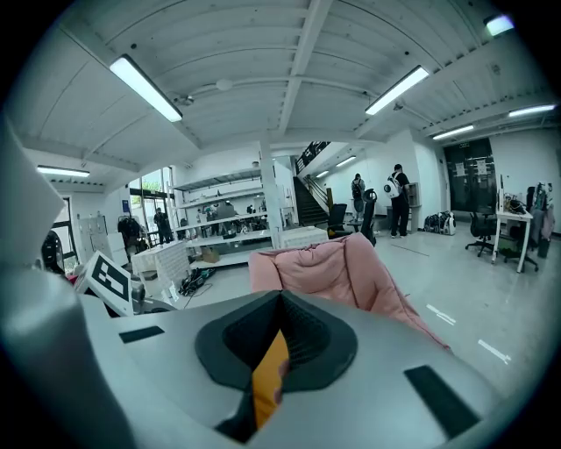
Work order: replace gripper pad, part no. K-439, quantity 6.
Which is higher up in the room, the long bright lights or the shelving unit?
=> The long bright lights are on the ceiling, above the shelving unit.
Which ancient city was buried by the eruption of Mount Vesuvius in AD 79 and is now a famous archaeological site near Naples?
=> The city was Pompeii.
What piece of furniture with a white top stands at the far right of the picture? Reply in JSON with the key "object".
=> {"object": "desk"}
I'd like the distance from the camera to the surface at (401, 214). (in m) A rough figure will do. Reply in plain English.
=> Looks like 2.5 m.
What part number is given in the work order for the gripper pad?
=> The part number is K-439.
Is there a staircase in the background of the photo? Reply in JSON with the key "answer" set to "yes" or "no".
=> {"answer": "yes"}
